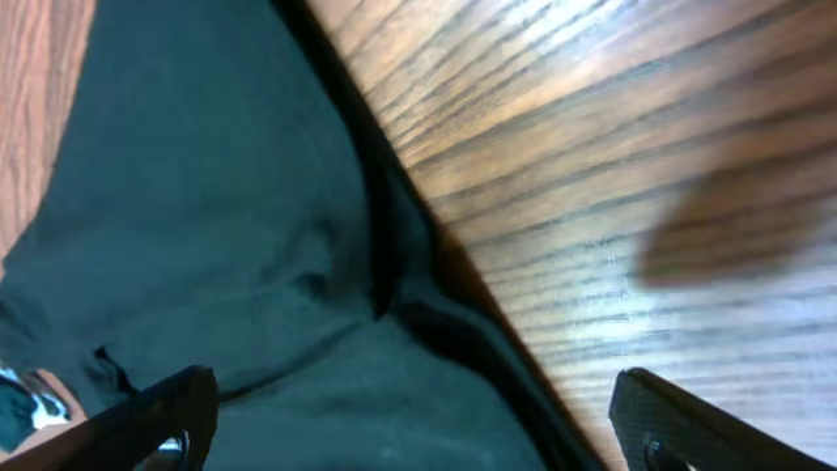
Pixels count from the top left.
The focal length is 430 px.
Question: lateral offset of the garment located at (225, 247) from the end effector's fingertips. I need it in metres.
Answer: 0.084 m to the left

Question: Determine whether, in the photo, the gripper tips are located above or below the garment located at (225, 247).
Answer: below

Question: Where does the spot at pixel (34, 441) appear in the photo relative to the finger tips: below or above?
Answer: below

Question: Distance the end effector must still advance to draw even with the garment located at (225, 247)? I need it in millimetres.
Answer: 96 mm

